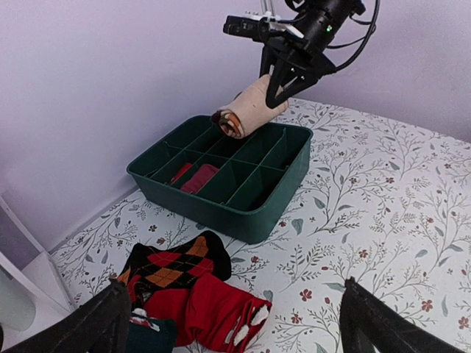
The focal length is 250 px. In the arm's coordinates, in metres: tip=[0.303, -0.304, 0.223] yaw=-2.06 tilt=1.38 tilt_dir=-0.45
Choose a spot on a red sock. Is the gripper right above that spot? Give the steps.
Red sock: at (216, 314)
Where the gripper would land: below the picture
Offset right in the picture ~ -0.058 m
Offset up in the picture ~ 0.075 m
Picture right, in the arm's axes = (cos(yaw), sin(yaw)) = (cos(-2.06), sin(-2.06)) = (-0.470, -0.883)
Picture up, in the arm's axes = (-sin(yaw), cos(yaw)) = (0.883, -0.470)
Move = offset right * picture right + offset up * picture up = -0.058 * (-0.470, -0.883) + 0.075 * (0.883, -0.470) = (0.093, 0.016) m
Target = tip + move = (0.303, -0.304) + (0.093, 0.016) = (0.396, -0.288) m
Distance to move = sqrt(0.093**2 + 0.016**2) = 0.094 m
Lined up (within 0.02 m)? 0.094 >= 0.02, so no
